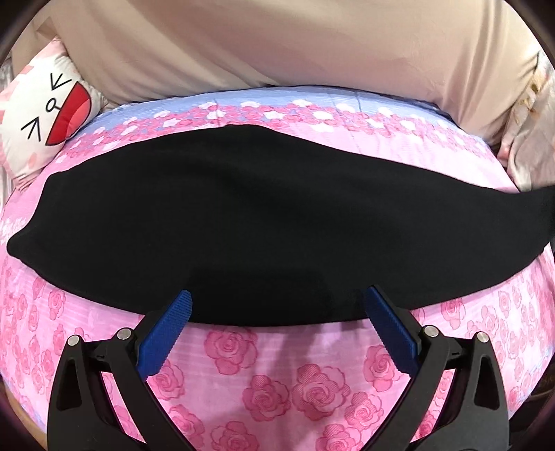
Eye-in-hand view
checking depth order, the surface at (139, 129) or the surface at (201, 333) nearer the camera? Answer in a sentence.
Of the surface at (139, 129) and the surface at (201, 333), nearest the camera position is the surface at (201, 333).
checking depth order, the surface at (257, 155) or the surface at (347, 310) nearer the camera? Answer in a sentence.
Of the surface at (257, 155) and the surface at (347, 310), nearest the camera position is the surface at (347, 310).
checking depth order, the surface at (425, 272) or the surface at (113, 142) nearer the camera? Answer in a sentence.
Of the surface at (425, 272) and the surface at (113, 142), nearest the camera position is the surface at (425, 272).
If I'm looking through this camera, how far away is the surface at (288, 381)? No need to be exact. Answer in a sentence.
From the lens, the surface at (288, 381) is about 11 centimeters away.
